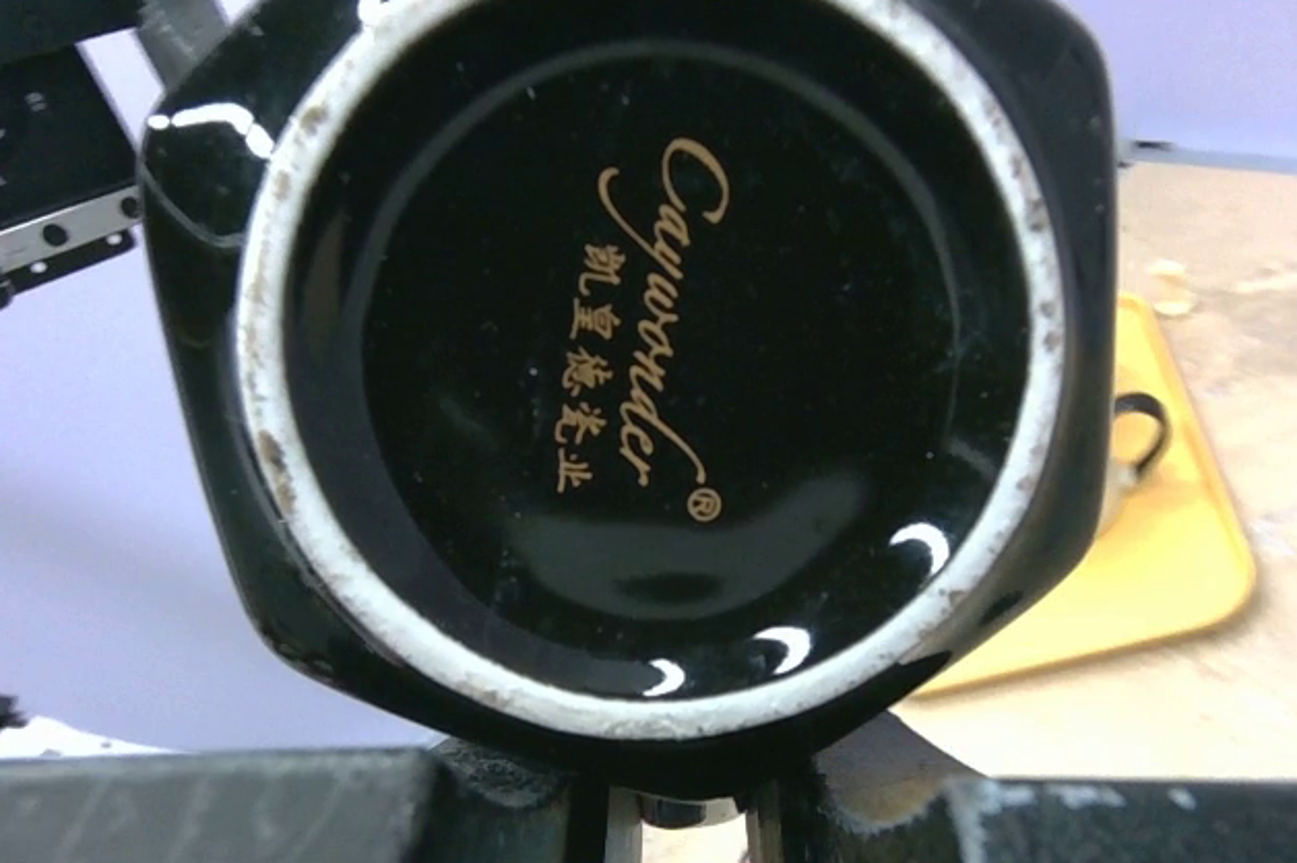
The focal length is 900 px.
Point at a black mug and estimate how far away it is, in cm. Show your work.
Position in the image: (635, 254)
Edge pixels: (180, 391), (1108, 391)
Span in pixels = 1108 - 180 = 928 px
True span: about 6.9 cm
Distance = focal length * true span / span in pixels = 900 * 6.9 / 928 = 6.7 cm
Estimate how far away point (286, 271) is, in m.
0.061
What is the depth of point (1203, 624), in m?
0.464
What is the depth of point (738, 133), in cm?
6.9
